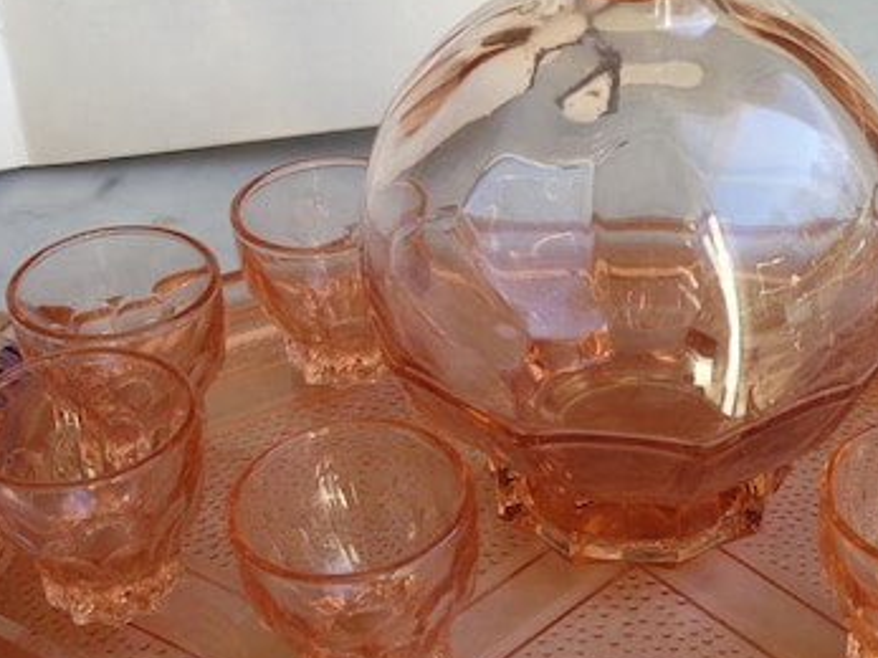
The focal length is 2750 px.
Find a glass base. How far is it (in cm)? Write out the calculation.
Pixel: (633, 520)
Edges: (502, 515), (762, 522)
Size in the image = √((762 - 502)² + (522 - 515)²) = 260 px
Physical size ≈ 5.9 cm
Depth = focal length · physical size / size in the image = 2750 · 5.9 / 260 = 62.4 cm
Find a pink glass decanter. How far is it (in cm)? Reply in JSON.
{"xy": [638, 170], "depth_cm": 63.0}
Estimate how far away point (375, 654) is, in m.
0.584
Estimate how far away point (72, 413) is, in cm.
64.9
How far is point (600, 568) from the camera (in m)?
0.623
